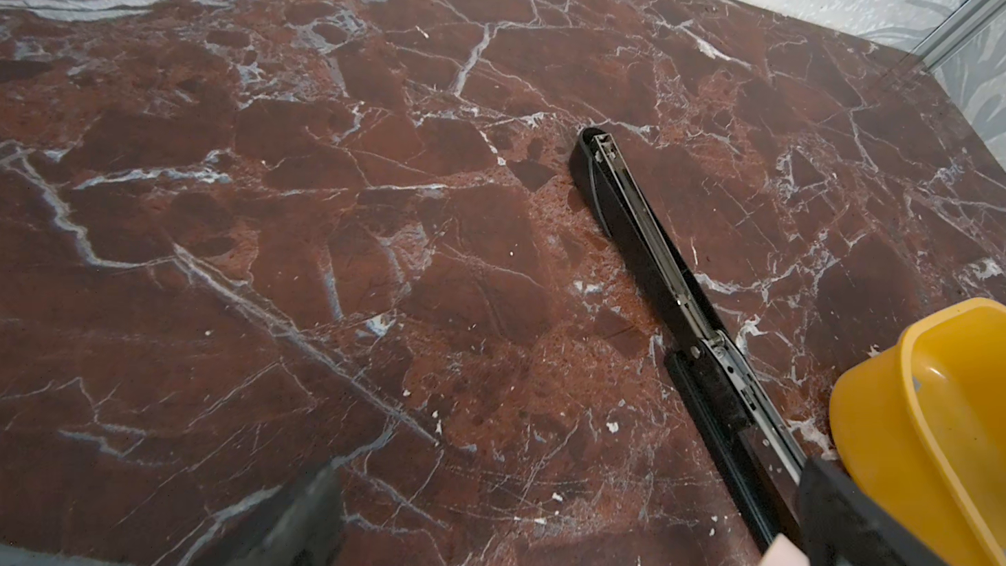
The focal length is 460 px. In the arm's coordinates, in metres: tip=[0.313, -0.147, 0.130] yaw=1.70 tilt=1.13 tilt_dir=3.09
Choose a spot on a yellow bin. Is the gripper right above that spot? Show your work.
Yellow bin: at (979, 443)
Where the gripper would land: (452, 536)
Offset right in the image ≈ 0.354 m
Offset up in the image ≈ 0.055 m
Image right, in the arm's axes = (cos(yaw), sin(yaw)) = (cos(1.70), sin(1.70)) = (-0.129, 0.992)
Image up, in the arm's axes = (-sin(yaw), cos(yaw)) = (-0.992, -0.129)
Move = offset right × image right + offset up × image up = 0.354 × (-0.129, 0.992) + 0.055 × (-0.992, -0.129) = (-0.100, 0.344) m
New position = tip + move = (0.313, -0.147) + (-0.100, 0.344) = (0.213, 0.197) m
Length of the move = √((-0.100)² + 0.344²) = 0.358 m
Lined up (within 0.02 m)? 0.358 ≥ 0.02, so no
